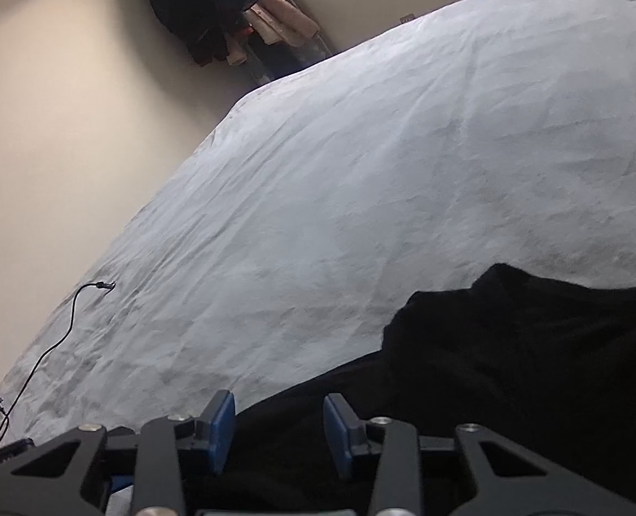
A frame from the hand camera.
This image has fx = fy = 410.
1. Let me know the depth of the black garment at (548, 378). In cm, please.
14.7
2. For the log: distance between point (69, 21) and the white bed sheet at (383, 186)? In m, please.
2.048
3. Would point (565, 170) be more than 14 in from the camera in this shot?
no
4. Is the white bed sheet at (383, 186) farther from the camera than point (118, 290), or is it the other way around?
point (118, 290)
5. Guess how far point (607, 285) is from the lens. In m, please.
0.162
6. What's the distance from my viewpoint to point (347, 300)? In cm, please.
27.5
